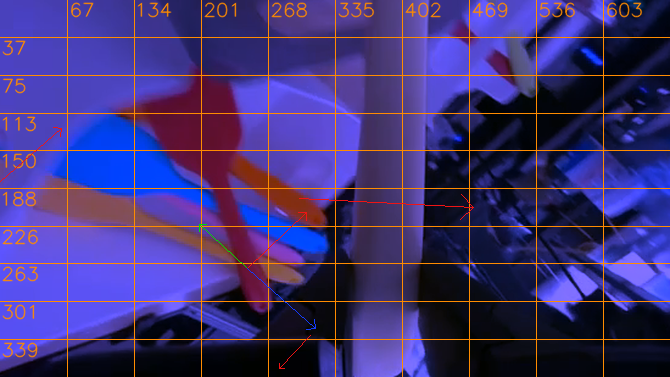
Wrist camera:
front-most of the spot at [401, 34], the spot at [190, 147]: the spot at [401, 34]
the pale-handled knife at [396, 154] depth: 3.6 inches
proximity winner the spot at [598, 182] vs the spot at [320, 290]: the spot at [320, 290]
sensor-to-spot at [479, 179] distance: 36.0 inches
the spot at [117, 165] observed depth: 7.2 inches
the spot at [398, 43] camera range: 3.4 inches
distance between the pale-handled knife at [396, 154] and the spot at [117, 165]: 5.8 inches
